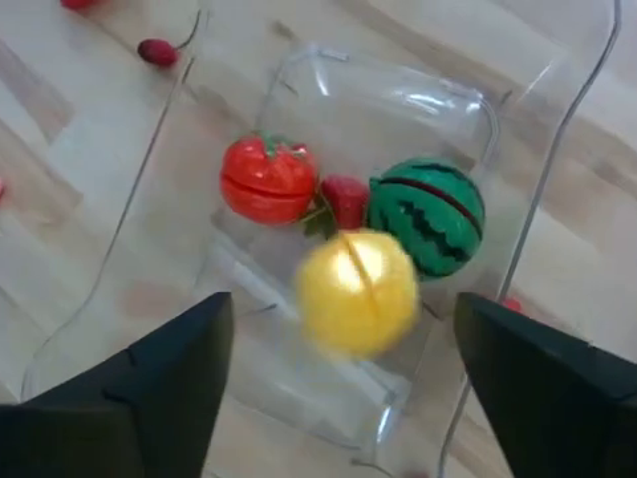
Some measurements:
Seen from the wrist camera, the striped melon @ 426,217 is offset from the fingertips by 4.0 centimeters right.
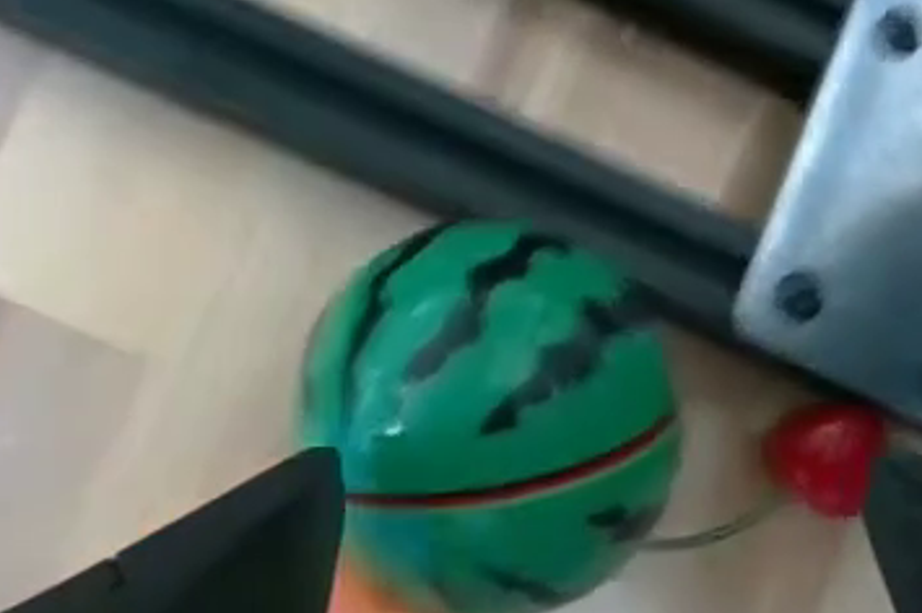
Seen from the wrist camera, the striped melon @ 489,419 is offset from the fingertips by 1.8 centimeters left.
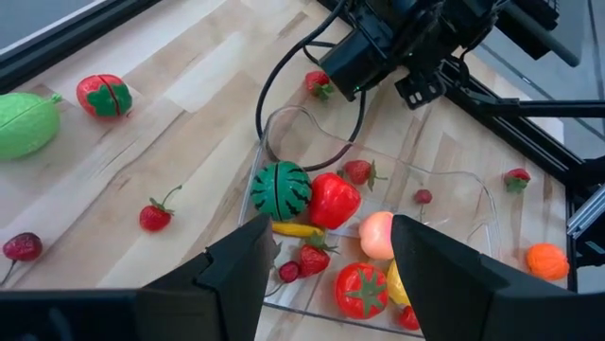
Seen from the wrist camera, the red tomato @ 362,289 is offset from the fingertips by 4.4 centimeters right.
